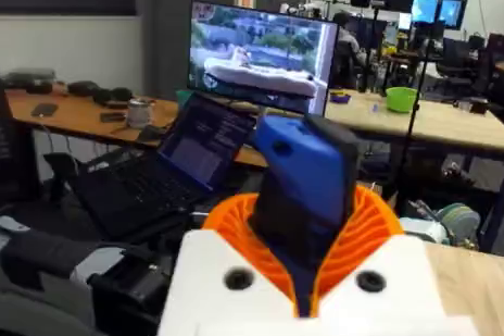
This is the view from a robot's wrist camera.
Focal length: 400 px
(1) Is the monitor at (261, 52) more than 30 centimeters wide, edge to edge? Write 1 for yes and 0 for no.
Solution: 1
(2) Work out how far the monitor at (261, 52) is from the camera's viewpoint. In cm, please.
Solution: Maybe 158.2 centimeters.
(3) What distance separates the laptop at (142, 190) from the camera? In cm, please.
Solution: About 94.5 centimeters from the camera.
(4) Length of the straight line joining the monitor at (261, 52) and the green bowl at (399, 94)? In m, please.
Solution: It's about 1.311 meters.
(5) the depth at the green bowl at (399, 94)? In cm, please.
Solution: That's 260.1 centimeters.
